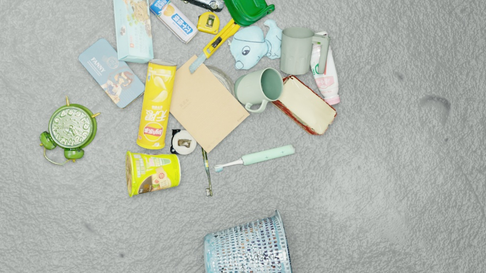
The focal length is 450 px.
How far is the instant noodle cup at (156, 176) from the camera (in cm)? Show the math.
Endpoints: (125, 173), (180, 173)
Actual span ≈ 13.5 cm
Apparent span = 180 - 125 = 55 px
Depth = focal length · actual span / apparent span = 450 · 13.5 / 55 = 110.5 cm
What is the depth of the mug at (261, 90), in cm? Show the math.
Endpoints: (234, 90), (283, 90)
Actual span ≈ 12.4 cm
Apparent span = 283 - 234 = 49 px
Depth = focal length · actual span / apparent span = 450 · 12.4 / 49 = 113.9 cm
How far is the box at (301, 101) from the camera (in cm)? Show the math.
Endpoints: (283, 78), (333, 120)
Actual span ≈ 17.3 cm
Apparent span = √((333 - 283)² + (120 - 78)²) = 65 px
Depth = focal length · actual span / apparent span = 450 · 17.3 / 65 = 119.8 cm
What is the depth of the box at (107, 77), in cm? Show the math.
Endpoints: (90, 46), (134, 99)
Actual span ≈ 17.3 cm
Apparent span = √((134 - 90)² + (99 - 46)²) = 69 px
Depth = focal length · actual span / apparent span = 450 · 17.3 / 69 = 112.8 cm
